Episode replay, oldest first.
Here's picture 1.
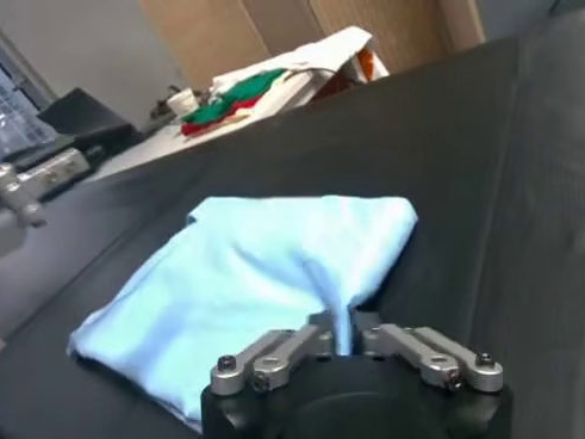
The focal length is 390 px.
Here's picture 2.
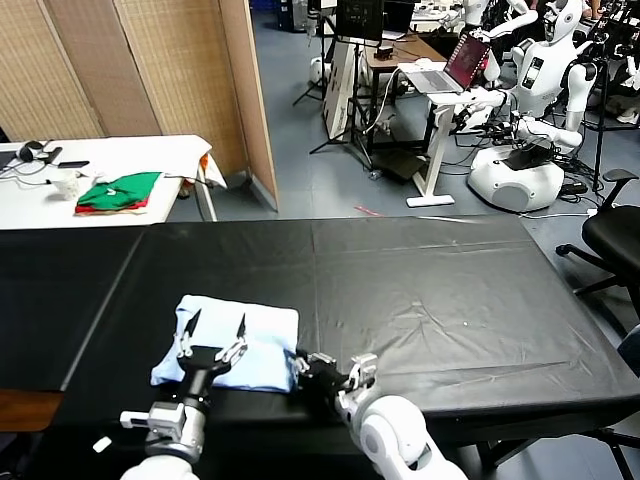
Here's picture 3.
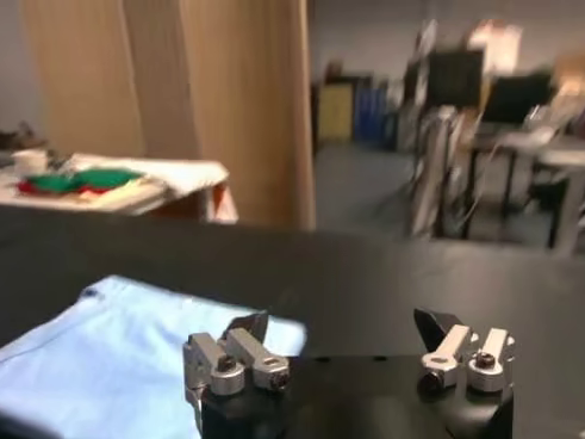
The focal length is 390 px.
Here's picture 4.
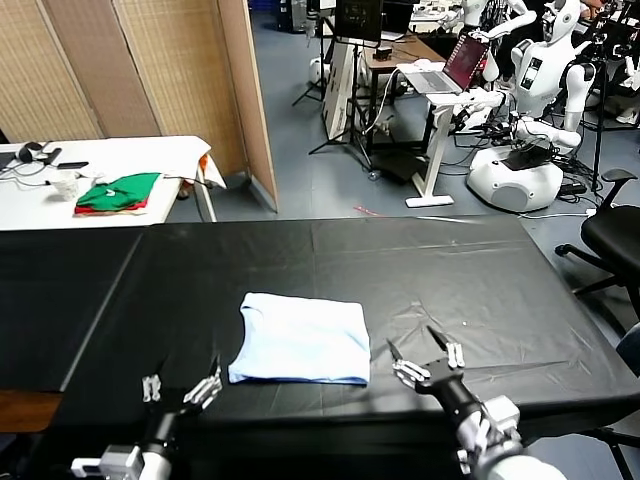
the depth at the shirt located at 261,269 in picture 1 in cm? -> 28 centimetres
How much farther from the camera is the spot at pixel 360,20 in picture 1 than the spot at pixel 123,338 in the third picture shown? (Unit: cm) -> 138 centimetres
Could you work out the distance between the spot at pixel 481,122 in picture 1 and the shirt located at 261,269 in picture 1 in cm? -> 24 centimetres
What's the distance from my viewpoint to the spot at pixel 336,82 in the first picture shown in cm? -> 122 centimetres
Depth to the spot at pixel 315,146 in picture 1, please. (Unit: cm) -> 51 centimetres
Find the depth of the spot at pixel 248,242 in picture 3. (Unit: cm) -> 54 centimetres
